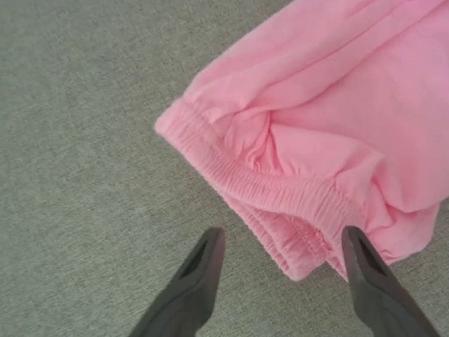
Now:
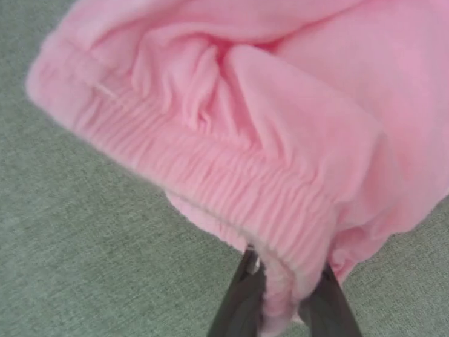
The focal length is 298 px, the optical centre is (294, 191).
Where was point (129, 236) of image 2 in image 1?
[228, 225]
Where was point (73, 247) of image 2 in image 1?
[185, 231]
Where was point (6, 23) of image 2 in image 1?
[138, 57]
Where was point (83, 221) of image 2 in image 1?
[193, 212]
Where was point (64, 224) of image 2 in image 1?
[179, 213]
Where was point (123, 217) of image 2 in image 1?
[224, 210]
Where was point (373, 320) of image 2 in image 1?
[429, 314]
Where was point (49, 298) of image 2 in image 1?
[165, 270]
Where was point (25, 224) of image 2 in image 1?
[150, 212]
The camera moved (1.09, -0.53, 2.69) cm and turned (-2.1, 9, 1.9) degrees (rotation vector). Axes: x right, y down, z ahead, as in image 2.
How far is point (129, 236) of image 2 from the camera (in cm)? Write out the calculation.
In image 1: (228, 225)
Lens distortion: small
With the camera's turn undone = (228, 225) rotated by (2.1, -9, -1.9) degrees = (178, 218)
Shift in x = 178 - 129 = 49 px
Pixels from centre = 178 - 294 = -116 px
Depth = (focal length * move right - pixels from centre * move ahead) / shift = (298 * 1.09 - (-116) * 2.69) / 49 = (324.82 - (-312.04)) / 49 = 636.86 / 49 = 13.0 cm
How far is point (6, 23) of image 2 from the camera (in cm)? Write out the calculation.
In image 1: (138, 57)
Lens distortion: too large to triangulate
Estimated depth ≈ 13.1 cm
